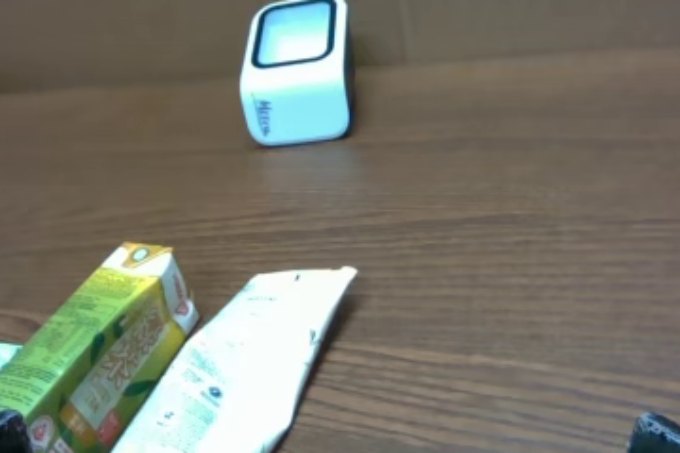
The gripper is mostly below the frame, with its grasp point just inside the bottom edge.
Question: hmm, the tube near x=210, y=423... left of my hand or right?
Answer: Left, judging by the image.

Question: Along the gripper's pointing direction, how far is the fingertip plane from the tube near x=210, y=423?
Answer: Close to 13.8 centimeters.

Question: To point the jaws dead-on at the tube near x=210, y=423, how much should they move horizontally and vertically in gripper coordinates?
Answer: Shift 5.2 centimeters left and 12.3 centimeters down.

